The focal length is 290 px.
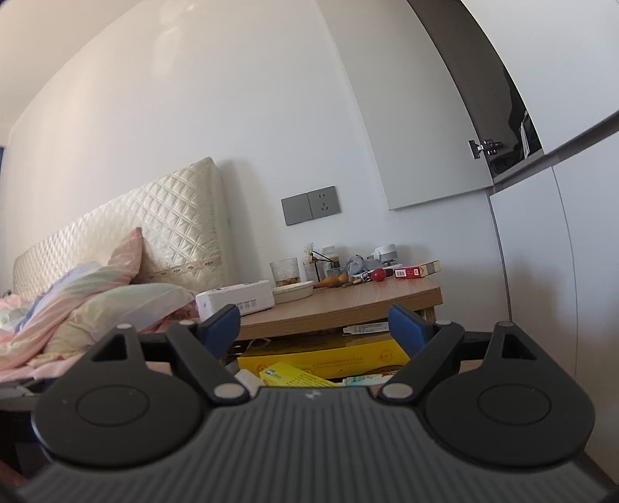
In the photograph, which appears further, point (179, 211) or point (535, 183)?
point (179, 211)

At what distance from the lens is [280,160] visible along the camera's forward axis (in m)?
0.91

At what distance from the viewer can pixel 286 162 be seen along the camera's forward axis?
907mm

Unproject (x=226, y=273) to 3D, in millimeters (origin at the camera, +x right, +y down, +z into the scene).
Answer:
(-260, 99, 821)

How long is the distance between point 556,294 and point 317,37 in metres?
1.13

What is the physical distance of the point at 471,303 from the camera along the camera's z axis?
78.2 centimetres

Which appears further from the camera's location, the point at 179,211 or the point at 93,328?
the point at 179,211

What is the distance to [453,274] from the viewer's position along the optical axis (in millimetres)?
797

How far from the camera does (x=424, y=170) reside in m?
0.80

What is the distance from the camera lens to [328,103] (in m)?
0.89

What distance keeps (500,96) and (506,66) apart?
39.3cm

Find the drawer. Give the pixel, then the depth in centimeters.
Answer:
[324,368], 40.8 centimeters

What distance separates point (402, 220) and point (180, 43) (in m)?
1.27

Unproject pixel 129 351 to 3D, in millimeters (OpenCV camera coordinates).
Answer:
(-52, 32, 65)

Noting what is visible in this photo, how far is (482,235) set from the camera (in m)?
0.78

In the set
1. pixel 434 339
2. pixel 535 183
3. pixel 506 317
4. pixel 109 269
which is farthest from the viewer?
pixel 506 317

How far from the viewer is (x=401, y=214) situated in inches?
32.80

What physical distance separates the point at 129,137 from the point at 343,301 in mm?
1197
